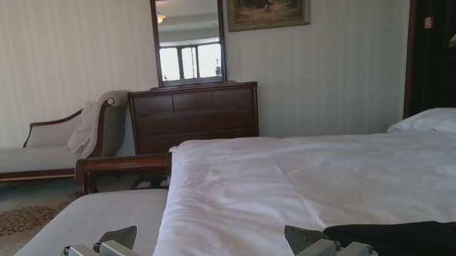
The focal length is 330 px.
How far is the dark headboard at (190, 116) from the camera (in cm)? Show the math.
Actual size ≈ 113.5 cm
Opposite edges: (132, 123), (257, 109)
Apparent size = √((257 − 132)² + (123 − 109)²) = 126 px
Distance from the camera = focal length × actual size / apparent size = 330 × 113.5 / 126 = 297.3 cm
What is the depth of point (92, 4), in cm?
318.7
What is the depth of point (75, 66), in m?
3.321
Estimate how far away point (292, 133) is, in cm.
341.5
